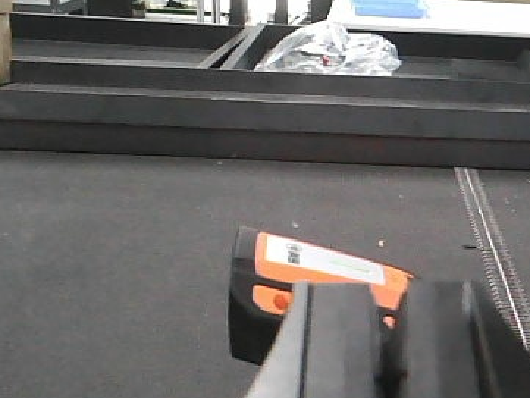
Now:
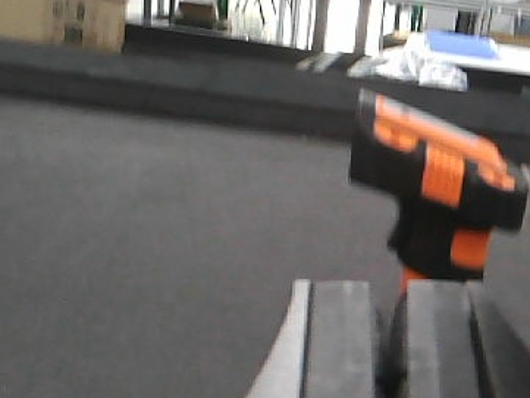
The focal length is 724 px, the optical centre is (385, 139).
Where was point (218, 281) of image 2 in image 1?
[118, 397]
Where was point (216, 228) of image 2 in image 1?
[118, 314]
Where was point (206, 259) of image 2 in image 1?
[105, 365]
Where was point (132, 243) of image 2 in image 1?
[18, 353]
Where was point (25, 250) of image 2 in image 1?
out of view
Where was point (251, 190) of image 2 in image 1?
[159, 249]
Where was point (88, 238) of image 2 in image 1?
out of view
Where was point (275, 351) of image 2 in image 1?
on the gripper
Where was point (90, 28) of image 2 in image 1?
out of view
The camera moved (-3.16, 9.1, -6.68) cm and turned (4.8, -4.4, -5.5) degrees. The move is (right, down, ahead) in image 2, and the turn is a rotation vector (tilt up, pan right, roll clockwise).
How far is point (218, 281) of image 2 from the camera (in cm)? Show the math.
In image 1: (118, 397)
Lens distortion: small
Corrected for the turn = (118, 397) rotated by (-4.8, 4.4, 5.5) degrees = (146, 435)
Parallax in y = 435 − 281 = 154 px
Pixels from centre = 435 − 139 = 296 px
Depth = (focal length × move down − pixels from centre × move ahead) ÷ parallax = (724 × 9.1 − 296 × (-6.68)) ÷ 154 = (6588.4 − (-1977.28)) ÷ 154 = 8565.68 ÷ 154 = 55.6 cm
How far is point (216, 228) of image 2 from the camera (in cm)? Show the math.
In image 1: (118, 314)
Lens distortion: small
Corrected for the turn = (118, 314) rotated by (-4.8, 4.4, 5.5) degrees = (156, 350)
Parallax in y = 350 − 228 = 122 px
Pixels from centre = 350 − 139 = 211 px
Depth = (focal length × move down − pixels from centre × move ahead) ÷ parallax = (724 × 9.1 − 211 × (-6.68)) ÷ 122 = (6588.4 − (-1409.48)) ÷ 122 = 7997.88 ÷ 122 = 65.6 cm
